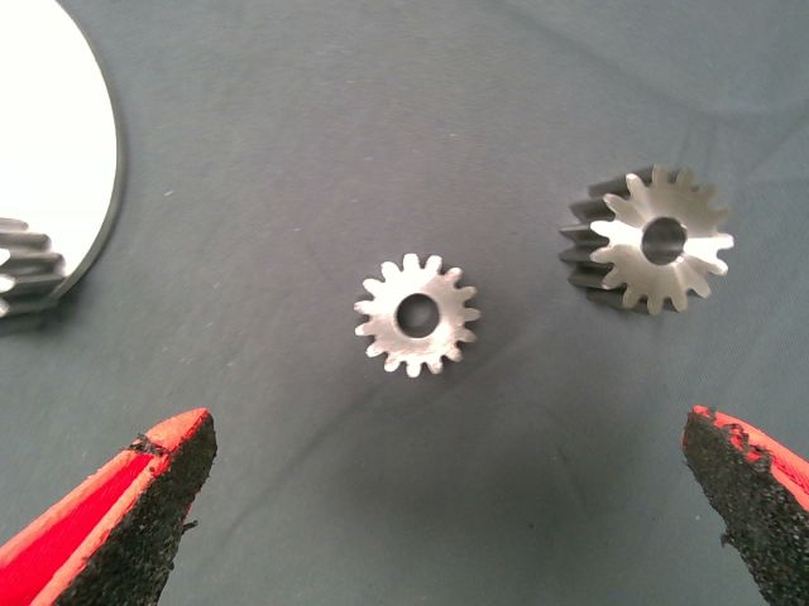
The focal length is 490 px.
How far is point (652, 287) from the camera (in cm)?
16.9
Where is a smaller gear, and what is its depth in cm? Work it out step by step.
Position in the image: (413, 280)
Edge pixels: (417, 256), (417, 375)
Size in pixels = 375 - 256 = 119 px
Physical size ≈ 4.2 cm
Distance = focal length · physical size / size in pixels = 490 · 4.2 / 119 = 17.3 cm
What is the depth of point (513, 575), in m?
0.208
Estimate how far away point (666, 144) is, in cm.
19.3
